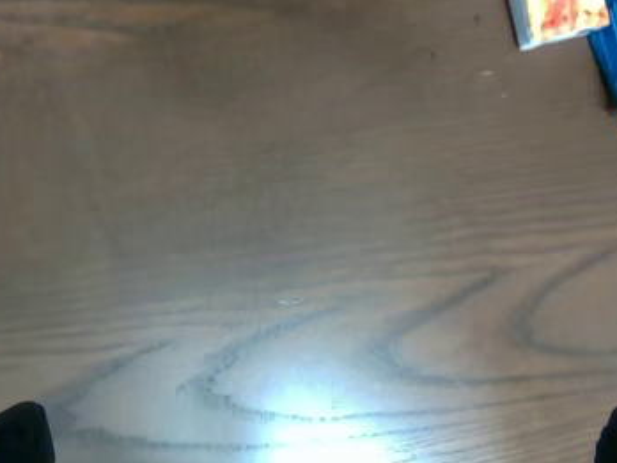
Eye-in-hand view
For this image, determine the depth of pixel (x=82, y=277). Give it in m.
Approximately 0.34 m.

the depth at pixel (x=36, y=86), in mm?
Somewhere near 339 mm.

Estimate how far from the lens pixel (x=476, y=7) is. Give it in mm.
That's 366 mm.

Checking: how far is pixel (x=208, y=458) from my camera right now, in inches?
14 in or so.

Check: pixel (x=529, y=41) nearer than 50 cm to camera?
yes

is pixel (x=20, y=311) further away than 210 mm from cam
yes

